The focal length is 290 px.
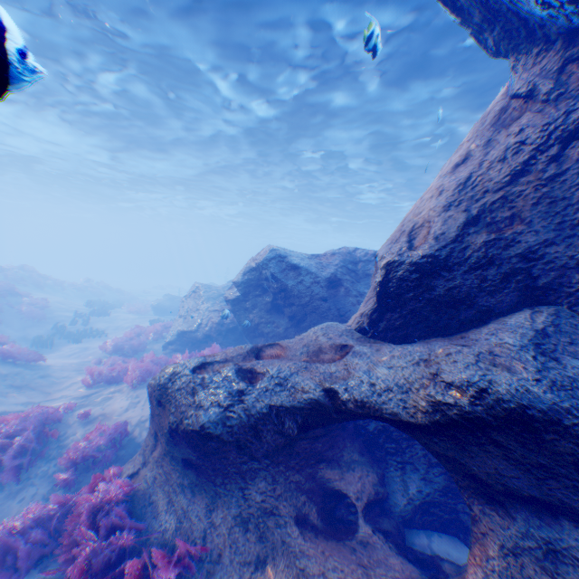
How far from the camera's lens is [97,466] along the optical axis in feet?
21.1

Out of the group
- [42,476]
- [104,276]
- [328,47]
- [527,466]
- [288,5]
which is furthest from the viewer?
[104,276]

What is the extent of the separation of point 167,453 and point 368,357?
156 inches

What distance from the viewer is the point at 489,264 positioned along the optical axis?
392 cm

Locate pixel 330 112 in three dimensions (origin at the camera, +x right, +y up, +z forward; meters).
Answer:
(2.07, 8.89, 14.55)

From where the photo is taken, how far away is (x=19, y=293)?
1875cm

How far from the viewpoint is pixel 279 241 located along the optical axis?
75375 millimetres

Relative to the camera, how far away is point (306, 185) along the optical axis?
26797 millimetres

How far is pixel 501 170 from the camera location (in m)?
4.11

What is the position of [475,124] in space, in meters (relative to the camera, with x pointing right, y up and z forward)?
(3.30, 2.93, 5.13)

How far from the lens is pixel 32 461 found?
659cm

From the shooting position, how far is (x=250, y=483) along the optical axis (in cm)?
458

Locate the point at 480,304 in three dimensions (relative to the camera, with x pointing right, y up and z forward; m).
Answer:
(2.66, -0.21, 4.03)

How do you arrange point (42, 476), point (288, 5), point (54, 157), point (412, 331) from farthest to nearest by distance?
point (54, 157)
point (288, 5)
point (42, 476)
point (412, 331)

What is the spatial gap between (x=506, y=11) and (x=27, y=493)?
11.7 meters

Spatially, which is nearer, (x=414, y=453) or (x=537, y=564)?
(x=537, y=564)

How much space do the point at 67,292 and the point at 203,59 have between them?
2537cm

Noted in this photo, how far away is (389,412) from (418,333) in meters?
1.56

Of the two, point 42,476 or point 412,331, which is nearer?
point 412,331

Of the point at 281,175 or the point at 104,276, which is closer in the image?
the point at 281,175

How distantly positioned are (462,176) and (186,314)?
41.3 ft

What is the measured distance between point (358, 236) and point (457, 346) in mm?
52551

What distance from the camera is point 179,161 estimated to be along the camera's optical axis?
23750mm
